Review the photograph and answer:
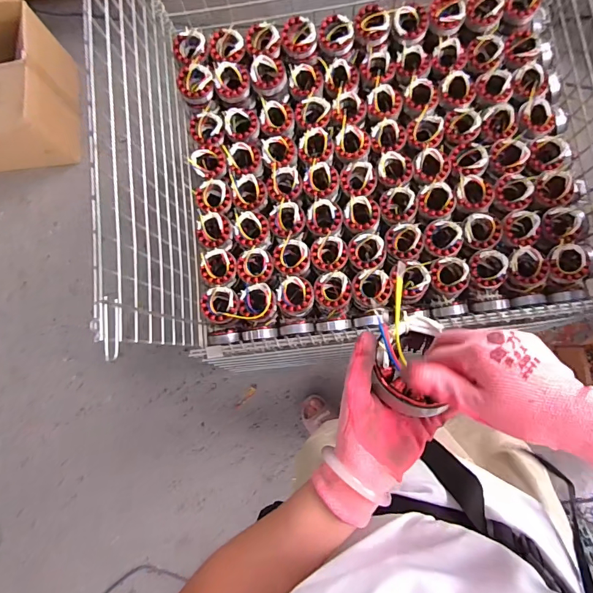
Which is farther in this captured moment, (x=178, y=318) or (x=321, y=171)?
(x=321, y=171)

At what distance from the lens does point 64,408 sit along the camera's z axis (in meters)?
1.363

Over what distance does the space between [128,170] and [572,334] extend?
50.83 inches

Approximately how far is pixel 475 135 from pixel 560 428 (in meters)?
0.881

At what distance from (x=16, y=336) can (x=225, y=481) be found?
868 mm

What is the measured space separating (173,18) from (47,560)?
5.306ft

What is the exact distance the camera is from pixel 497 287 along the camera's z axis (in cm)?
93.0

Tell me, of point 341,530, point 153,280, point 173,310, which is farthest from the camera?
point 173,310

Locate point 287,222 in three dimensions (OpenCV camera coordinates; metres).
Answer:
(-0.022, -0.184, 1.008)

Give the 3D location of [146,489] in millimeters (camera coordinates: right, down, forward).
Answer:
(-485, 623, 1318)

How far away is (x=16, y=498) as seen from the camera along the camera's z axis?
1349 millimetres

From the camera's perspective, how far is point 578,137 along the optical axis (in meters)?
0.967

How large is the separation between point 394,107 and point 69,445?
142.4 cm

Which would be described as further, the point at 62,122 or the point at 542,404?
the point at 62,122

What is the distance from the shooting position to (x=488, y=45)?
996 millimetres

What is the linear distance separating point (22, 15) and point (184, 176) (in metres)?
0.828

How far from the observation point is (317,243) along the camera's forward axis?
3.140 ft

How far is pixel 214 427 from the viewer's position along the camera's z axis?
1315 mm

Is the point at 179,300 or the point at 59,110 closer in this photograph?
the point at 179,300

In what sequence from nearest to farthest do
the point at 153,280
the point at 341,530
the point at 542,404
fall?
the point at 542,404
the point at 341,530
the point at 153,280

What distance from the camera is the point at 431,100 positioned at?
0.982 metres

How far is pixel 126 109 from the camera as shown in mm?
691

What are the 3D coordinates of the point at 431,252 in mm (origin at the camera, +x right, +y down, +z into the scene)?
(312, -103, 945)
